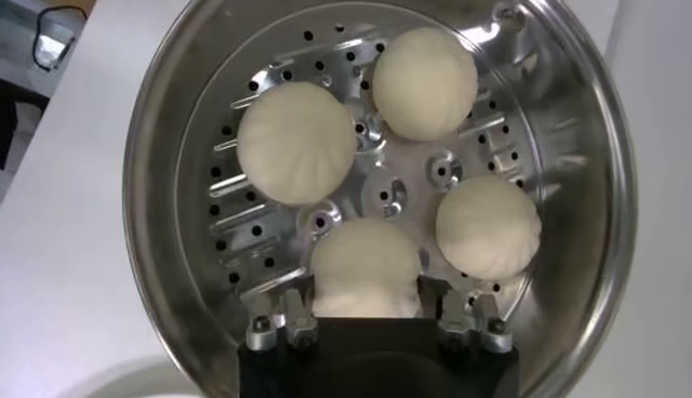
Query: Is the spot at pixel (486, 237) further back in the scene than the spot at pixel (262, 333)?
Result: Yes
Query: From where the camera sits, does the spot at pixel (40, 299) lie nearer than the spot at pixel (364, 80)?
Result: No
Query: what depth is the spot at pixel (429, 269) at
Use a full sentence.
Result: The spot at pixel (429, 269) has a depth from the camera of 27.8 cm.
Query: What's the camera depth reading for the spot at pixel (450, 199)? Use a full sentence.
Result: The camera is separated from the spot at pixel (450, 199) by 25.7 cm.
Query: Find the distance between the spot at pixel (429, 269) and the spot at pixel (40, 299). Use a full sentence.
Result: The spot at pixel (429, 269) and the spot at pixel (40, 299) sit about 35.4 cm from each other.
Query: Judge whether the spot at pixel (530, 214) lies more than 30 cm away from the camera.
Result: No
